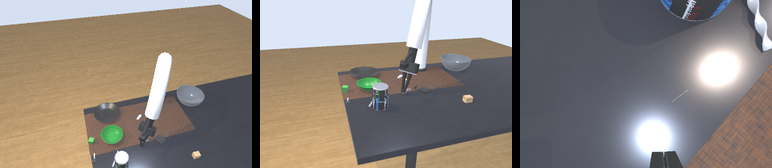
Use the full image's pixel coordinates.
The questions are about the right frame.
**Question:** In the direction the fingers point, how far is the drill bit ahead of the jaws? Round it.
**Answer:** 2 in

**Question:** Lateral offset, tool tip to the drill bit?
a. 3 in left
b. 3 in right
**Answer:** b

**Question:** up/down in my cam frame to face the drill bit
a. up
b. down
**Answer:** a

